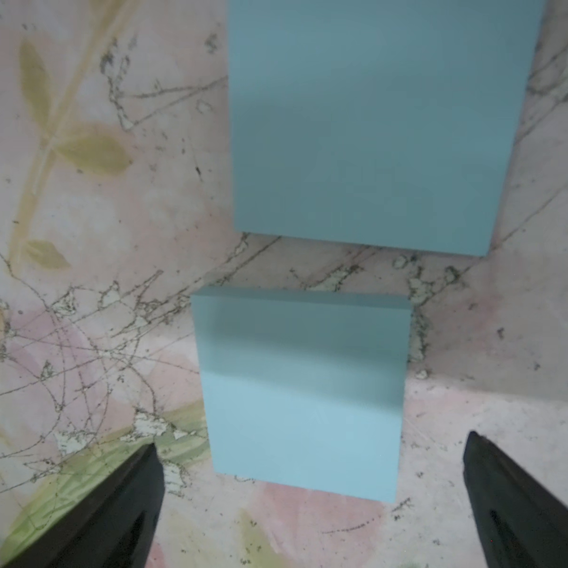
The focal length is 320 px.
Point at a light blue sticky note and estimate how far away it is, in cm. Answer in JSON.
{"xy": [301, 356], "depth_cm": 11.3}
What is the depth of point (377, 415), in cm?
11.2
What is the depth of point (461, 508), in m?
0.13
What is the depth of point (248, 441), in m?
0.13
